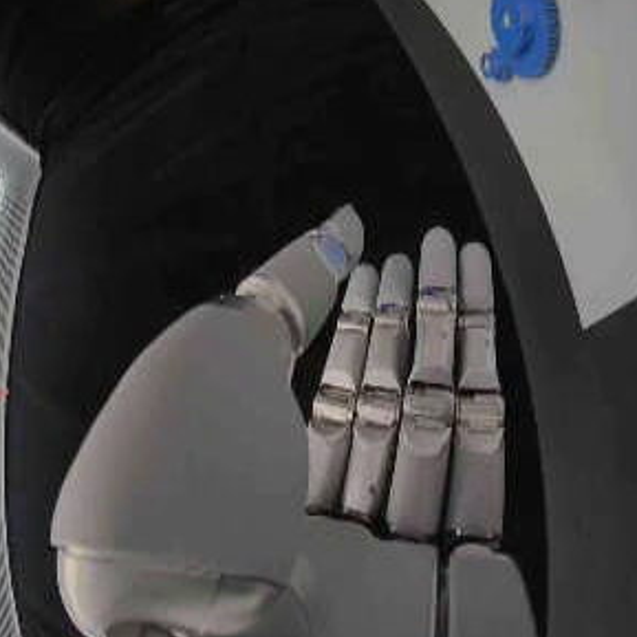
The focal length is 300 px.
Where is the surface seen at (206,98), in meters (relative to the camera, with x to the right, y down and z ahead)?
(-0.382, -0.643, 0.917)

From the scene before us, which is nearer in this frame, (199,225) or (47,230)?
(199,225)

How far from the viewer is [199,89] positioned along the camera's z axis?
0.936 m

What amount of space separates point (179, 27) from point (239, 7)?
11.12 inches

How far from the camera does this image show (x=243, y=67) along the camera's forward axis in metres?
0.904

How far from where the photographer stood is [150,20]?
94.3cm

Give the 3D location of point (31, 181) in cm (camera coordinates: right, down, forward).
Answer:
(-160.8, -67.6, 114.0)

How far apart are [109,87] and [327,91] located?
1175 mm

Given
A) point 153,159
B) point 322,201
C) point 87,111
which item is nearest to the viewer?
point 322,201

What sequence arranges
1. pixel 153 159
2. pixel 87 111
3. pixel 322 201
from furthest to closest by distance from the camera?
pixel 87 111
pixel 153 159
pixel 322 201

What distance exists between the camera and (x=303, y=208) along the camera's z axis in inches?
29.40

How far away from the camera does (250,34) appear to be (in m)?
0.937

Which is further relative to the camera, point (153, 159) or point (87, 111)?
point (87, 111)

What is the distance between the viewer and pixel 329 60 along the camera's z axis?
0.826 m

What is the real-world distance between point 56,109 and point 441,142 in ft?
5.959

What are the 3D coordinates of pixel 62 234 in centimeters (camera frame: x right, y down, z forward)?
(-112.5, -32.5, 100.0)

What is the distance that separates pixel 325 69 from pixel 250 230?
19.19 inches

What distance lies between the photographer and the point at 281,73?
0.857 m

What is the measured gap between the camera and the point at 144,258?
33.05 inches

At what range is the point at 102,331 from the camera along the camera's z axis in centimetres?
82.9

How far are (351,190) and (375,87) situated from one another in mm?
297

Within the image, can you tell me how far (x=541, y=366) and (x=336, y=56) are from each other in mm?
924
